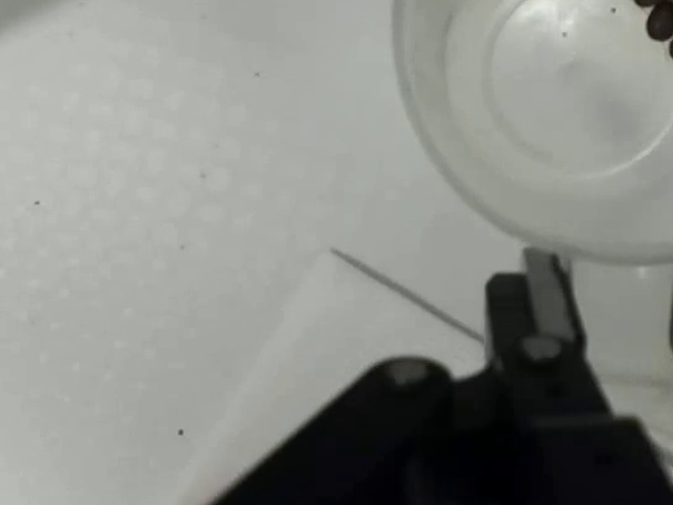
Depth reading at pixel column 288, row 136?
(A) 32.5 centimetres
(B) 67.7 centimetres
Answer:
(A) 32.5 centimetres
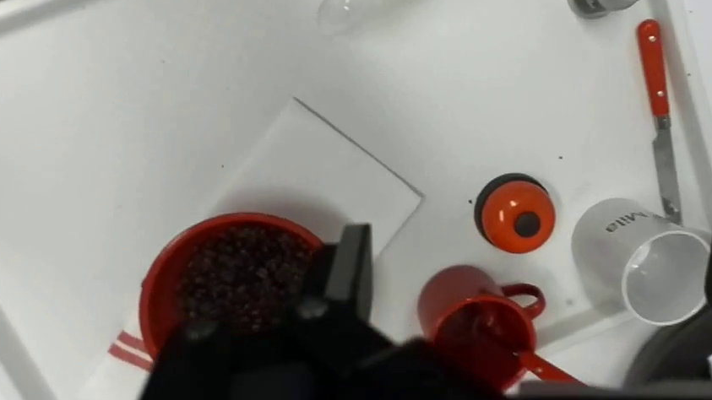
Depth reading at pixel column 468, row 72?
(A) 52.2 centimetres
(B) 101.4 centimetres
Answer:
(A) 52.2 centimetres
